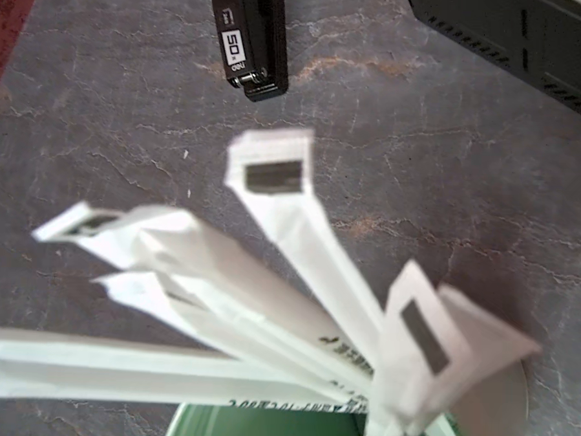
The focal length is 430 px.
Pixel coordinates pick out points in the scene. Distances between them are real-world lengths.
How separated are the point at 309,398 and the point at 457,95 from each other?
0.664 feet

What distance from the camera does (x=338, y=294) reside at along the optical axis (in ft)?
0.261

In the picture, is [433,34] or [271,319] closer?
[271,319]

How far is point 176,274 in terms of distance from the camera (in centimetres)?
8.5

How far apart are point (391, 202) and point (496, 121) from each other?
79 mm

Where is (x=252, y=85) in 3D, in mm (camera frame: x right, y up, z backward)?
(-22, 86, -317)

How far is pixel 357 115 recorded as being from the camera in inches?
11.41

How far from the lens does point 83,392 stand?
0.103 m

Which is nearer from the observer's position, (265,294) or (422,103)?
(265,294)

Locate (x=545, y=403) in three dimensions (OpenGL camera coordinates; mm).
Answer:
(139, -95, -211)

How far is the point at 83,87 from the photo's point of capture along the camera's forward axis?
0.426m

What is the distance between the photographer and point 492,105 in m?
0.244

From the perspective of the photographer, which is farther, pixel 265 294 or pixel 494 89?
pixel 494 89

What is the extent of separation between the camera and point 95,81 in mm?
420

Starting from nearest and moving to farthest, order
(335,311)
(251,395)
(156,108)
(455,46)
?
1. (335,311)
2. (251,395)
3. (455,46)
4. (156,108)

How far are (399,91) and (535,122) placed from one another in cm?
8.8

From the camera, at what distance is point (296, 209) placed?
0.222 feet

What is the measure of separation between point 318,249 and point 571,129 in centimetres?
21.9

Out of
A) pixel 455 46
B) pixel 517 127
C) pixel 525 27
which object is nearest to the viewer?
pixel 525 27

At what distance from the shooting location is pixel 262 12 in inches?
12.65

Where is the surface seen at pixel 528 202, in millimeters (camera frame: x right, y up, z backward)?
(137, 9, -227)

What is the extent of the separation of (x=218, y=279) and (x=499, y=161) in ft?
0.684

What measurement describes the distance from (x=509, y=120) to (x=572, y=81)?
0.046 m
